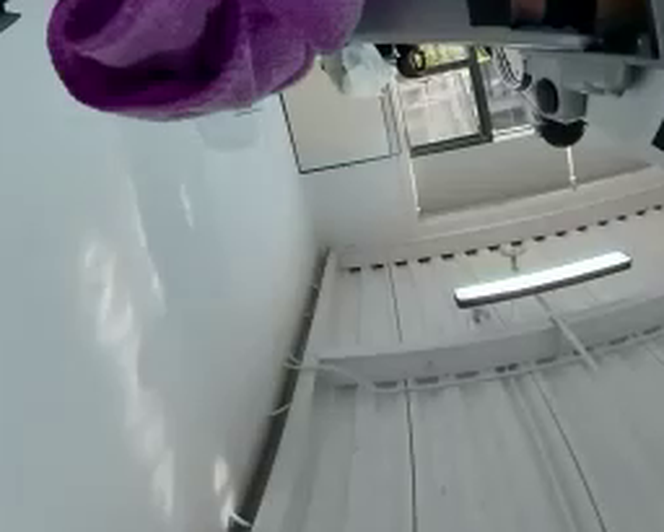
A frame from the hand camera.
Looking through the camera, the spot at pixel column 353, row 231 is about 4.8 m away.
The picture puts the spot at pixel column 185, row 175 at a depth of 1.4 m.
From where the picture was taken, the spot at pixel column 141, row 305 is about 1.1 m away.
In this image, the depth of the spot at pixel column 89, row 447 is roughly 0.8 m.
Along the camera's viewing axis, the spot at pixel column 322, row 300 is 3.6 m out.
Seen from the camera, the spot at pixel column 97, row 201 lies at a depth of 0.9 m.
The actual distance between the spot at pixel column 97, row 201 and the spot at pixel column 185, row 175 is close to 0.6 m.
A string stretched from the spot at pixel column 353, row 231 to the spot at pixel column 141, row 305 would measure 3.8 m.
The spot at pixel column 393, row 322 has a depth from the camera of 3.6 m.
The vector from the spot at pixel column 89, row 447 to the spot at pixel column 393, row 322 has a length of 2.9 m.
